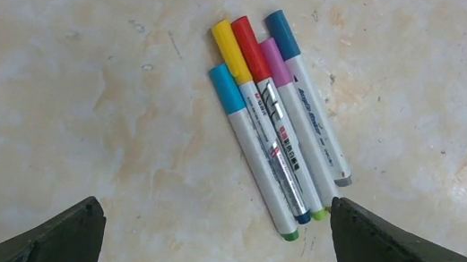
the white marker pen @ [320, 171] offset from gripper (L/R): 6.7 cm right
remaining stroke from the gripper tips to the blue cap @ [278, 24]: 13.9 cm
the blue cap @ [278, 24] offset from gripper (L/R): 3.8 cm right
the white marker pen @ [320, 171] depth (from camera): 25.2 cm
the yellow cap @ [222, 29] left-right offset from the gripper axis: 0.3 cm right
